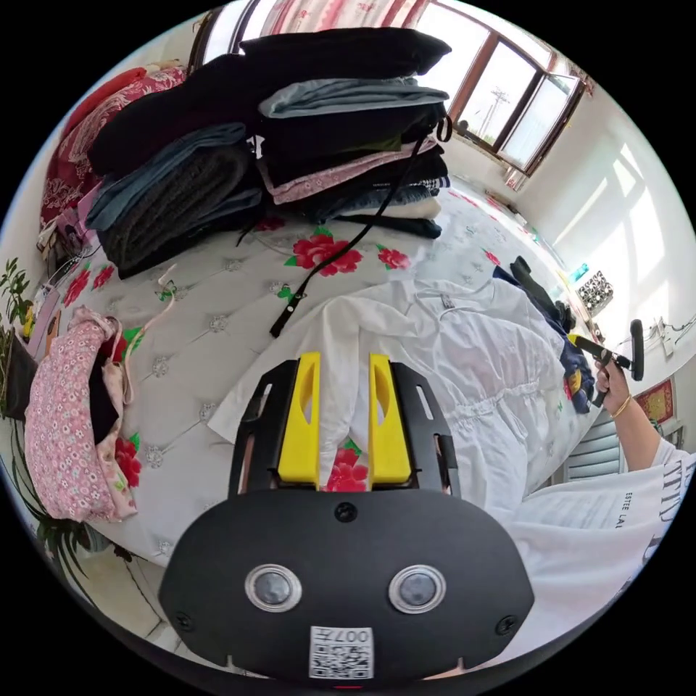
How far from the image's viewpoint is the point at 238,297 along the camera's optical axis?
0.435 metres

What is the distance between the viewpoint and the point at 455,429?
391 mm

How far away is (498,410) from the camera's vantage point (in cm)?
45.1

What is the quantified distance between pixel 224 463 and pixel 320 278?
473 mm

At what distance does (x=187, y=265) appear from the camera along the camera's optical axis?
441 millimetres

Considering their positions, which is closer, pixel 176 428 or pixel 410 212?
pixel 176 428

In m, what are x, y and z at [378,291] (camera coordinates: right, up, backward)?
(0.070, 0.161, -0.510)

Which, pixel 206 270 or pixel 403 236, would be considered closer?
pixel 206 270

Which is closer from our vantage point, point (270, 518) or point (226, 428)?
point (270, 518)

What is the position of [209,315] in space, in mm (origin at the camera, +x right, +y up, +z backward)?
(-327, 90, -399)

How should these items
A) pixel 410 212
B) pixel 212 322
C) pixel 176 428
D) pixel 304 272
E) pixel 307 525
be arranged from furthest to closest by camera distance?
pixel 410 212 > pixel 304 272 > pixel 212 322 > pixel 176 428 > pixel 307 525

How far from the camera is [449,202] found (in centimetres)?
110.8

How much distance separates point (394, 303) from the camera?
50.0cm

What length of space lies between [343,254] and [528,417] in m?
0.763

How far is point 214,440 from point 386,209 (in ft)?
2.726

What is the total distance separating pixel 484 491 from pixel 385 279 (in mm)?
617

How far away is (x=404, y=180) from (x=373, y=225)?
9.40 inches

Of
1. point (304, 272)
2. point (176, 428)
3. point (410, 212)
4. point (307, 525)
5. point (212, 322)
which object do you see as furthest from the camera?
point (410, 212)

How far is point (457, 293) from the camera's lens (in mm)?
584

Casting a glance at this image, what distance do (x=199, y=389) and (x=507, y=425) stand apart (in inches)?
29.26

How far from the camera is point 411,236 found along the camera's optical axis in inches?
28.10

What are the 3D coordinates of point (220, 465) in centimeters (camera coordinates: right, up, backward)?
(-23.4, -19.9, -28.6)

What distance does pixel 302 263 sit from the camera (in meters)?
0.523
